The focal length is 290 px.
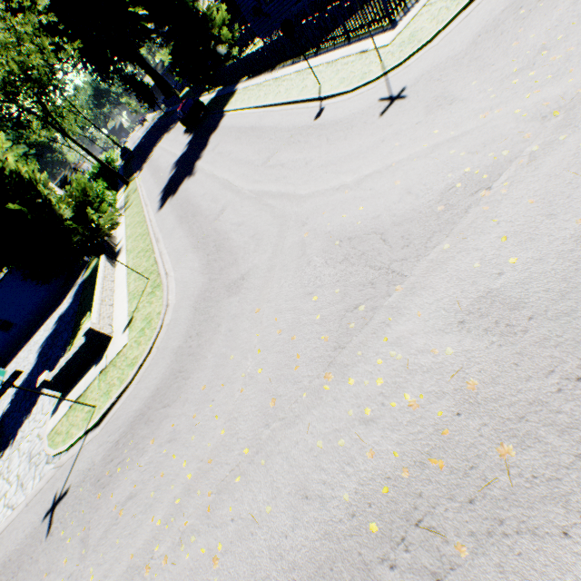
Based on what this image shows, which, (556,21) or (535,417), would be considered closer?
(535,417)

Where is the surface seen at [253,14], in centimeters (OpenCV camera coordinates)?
(-273, -2045, 2156)

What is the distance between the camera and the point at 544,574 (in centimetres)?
238

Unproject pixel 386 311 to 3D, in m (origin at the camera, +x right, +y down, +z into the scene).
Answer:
(1.49, 0.33, 4.51)

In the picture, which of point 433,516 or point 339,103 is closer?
point 433,516

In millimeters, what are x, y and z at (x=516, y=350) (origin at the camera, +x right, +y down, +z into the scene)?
(2528, 677, 3256)

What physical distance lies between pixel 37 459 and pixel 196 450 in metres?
7.94

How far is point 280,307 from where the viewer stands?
6070mm

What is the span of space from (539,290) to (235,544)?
5.16m

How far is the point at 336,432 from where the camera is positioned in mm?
4004

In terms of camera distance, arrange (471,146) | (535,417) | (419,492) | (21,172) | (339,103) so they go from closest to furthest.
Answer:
(535,417), (419,492), (471,146), (339,103), (21,172)

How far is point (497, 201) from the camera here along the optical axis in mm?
4332

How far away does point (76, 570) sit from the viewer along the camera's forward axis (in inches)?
225

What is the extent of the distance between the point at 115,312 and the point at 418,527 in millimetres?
12660

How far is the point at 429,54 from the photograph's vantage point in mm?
7699

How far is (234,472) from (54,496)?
6.61 meters

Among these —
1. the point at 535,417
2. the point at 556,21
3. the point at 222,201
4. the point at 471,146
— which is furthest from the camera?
the point at 222,201

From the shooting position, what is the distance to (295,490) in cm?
393

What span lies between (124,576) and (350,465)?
15.1ft

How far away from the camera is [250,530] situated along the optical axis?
4023 mm

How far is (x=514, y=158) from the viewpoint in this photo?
454cm

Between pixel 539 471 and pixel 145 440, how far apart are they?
693 centimetres

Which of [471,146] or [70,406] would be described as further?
[70,406]
